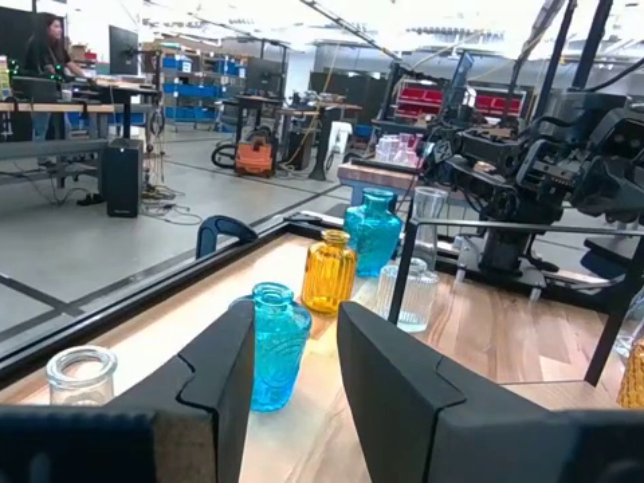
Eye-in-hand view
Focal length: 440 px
(1) From this photo, how wide is the small amber vase at (330,266)?
Solution: About 6.0 centimeters, judging by the image.
(2) How far does the small amber vase at (330,266) extend at its longest?
Solution: My estimate is 10.2 centimeters.
(3) Which of these two is further from the camera: the blue vase at (282,317), the small amber vase at (330,266)?
Solution: the small amber vase
(4) How far is the blue vase at (282,317) located from the small amber vase at (330,266)?
Solution: Roughly 19.3 centimeters in a straight line.
